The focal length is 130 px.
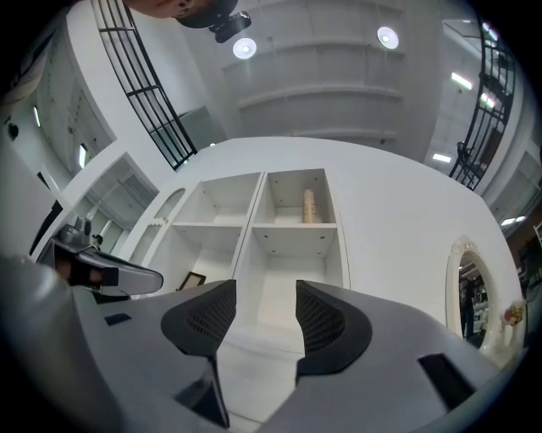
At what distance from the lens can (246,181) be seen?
66.2cm

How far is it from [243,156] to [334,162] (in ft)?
3.26

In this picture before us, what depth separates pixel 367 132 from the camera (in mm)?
3085

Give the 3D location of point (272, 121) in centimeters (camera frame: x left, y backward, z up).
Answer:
(-4.7, -331.1, 285.4)

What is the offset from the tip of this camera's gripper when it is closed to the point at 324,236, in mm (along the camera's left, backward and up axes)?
(-176, -274, -9)

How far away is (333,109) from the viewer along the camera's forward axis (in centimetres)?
286.0

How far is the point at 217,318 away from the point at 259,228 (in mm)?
331

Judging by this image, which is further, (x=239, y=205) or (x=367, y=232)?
(x=239, y=205)

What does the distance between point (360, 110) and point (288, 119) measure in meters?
2.25

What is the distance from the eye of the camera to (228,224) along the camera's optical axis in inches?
17.18

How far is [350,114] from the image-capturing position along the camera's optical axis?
287.2 centimetres

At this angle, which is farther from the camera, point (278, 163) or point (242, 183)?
point (278, 163)

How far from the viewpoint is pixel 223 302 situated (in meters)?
0.09

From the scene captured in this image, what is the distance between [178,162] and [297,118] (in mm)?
3363

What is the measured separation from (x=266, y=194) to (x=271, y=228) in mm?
215

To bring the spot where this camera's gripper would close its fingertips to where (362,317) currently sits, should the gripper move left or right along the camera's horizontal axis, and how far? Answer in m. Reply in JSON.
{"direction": "right", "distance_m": 0.053}

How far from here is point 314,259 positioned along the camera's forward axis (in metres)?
0.52

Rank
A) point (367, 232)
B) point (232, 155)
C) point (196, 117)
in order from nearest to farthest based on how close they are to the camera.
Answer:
point (367, 232), point (232, 155), point (196, 117)

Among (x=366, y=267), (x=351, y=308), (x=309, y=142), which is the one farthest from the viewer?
(x=309, y=142)

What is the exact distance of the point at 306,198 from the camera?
52.2cm

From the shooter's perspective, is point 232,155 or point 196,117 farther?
point 196,117

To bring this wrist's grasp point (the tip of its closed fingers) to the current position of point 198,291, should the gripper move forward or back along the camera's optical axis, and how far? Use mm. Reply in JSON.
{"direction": "back", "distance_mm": 32}

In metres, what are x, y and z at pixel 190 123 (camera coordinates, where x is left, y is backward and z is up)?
(2.171, -2.699, 2.531)

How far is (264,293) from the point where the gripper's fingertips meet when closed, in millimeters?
450

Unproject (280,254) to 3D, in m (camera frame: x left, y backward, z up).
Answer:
(-0.044, -0.547, -0.169)

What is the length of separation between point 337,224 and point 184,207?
68.2 cm

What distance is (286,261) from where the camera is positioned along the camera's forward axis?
537 millimetres
